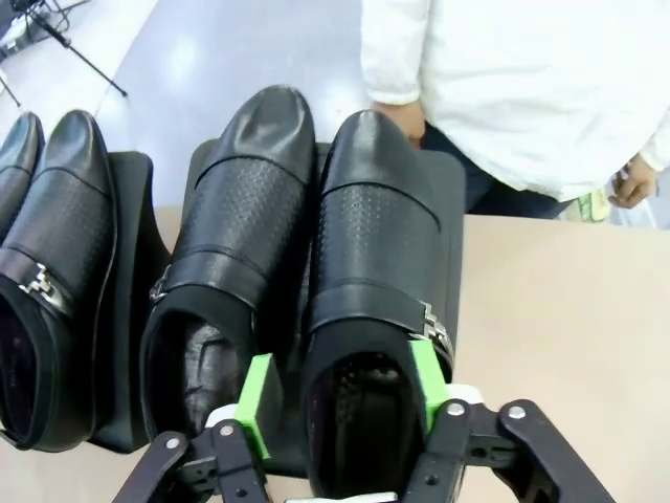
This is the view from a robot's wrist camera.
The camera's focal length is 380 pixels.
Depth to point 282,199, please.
21.6 cm.
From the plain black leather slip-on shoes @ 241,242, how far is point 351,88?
153.7 cm.
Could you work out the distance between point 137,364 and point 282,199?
17.8 cm.
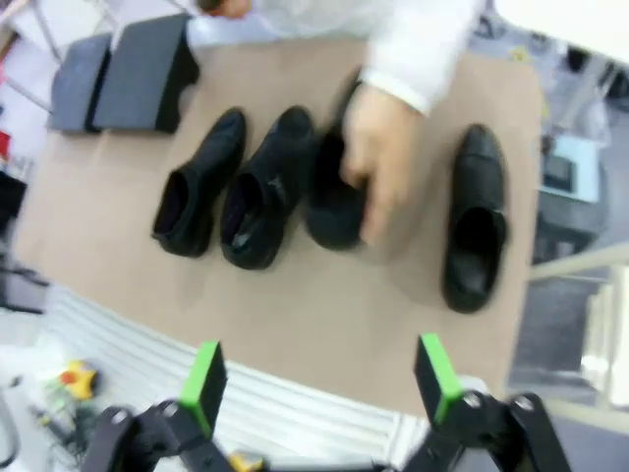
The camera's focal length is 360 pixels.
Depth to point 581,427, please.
99.6 cm.
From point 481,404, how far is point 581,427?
153.0 cm.
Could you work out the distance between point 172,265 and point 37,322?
91.5 cm.
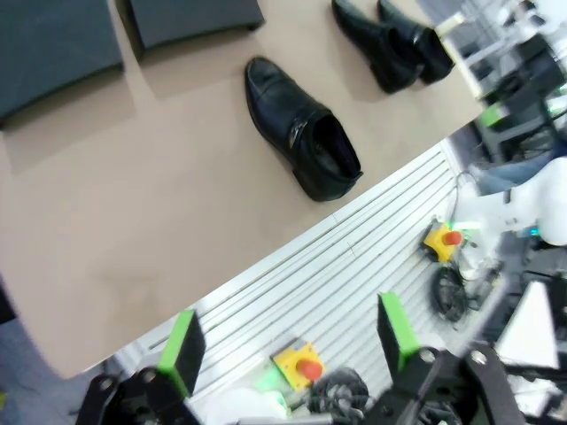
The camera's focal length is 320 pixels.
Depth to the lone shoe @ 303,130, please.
45.4 cm.
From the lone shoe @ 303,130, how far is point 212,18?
23.8 cm.
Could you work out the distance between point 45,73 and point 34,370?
124.5 cm.
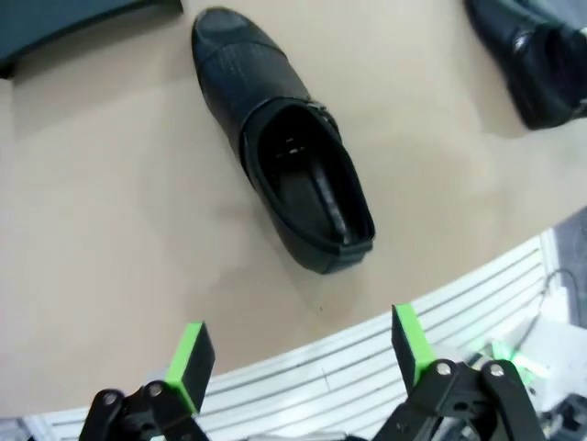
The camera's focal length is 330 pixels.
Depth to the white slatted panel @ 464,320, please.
49.4 cm.
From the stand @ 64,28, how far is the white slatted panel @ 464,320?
66.0 cm.
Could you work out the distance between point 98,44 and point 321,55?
24.1 cm.
